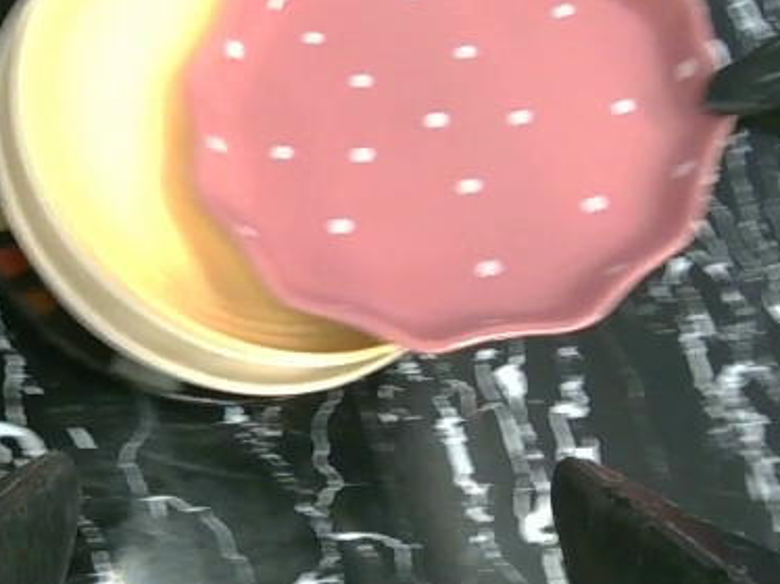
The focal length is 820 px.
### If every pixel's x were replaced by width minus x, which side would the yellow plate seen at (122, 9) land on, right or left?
right

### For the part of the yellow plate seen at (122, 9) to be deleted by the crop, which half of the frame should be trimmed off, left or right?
left

